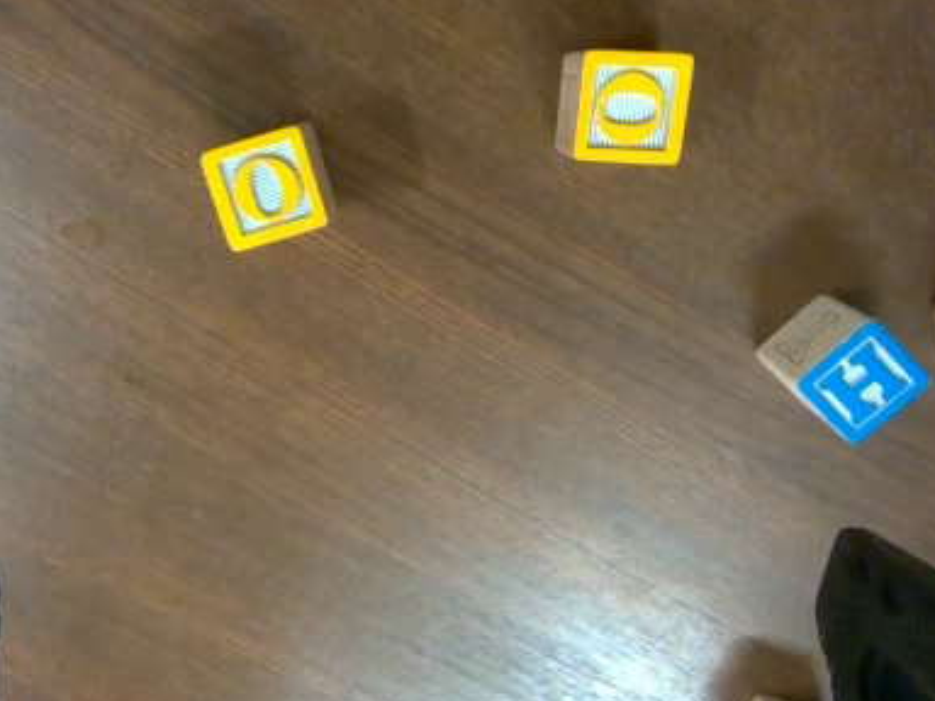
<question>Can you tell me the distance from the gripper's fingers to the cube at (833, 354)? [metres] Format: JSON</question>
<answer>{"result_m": 0.200}</answer>
